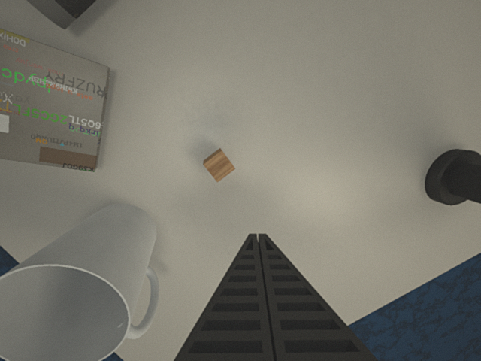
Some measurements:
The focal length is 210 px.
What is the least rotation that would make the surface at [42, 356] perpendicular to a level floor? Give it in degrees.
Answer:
3 deg
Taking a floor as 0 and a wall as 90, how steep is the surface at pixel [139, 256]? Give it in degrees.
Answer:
86 deg
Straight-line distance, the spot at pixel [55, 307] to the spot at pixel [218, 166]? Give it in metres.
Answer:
0.210 meters
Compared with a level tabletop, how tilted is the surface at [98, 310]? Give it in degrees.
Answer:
86 deg
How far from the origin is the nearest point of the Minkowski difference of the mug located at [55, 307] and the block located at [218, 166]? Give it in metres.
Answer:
0.100 meters
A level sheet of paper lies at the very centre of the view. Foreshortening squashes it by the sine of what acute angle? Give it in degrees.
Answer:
72 deg
